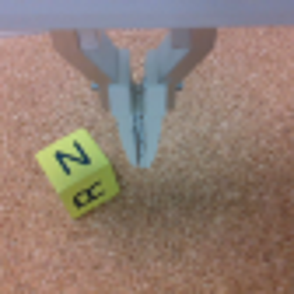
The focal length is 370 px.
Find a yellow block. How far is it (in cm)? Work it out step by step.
Location: (78, 169)
Edges: (62, 142), (99, 205)
Span in the image = √((99 − 62)² + (205 − 142)²) = 73 px
True span ≈ 4.5 cm
Depth = focal length × true span ÷ span in the image = 370 × 4.5 ÷ 73 = 22.8 cm
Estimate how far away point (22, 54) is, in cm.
33.4
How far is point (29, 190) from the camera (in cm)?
25.0
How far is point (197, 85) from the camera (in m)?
0.285
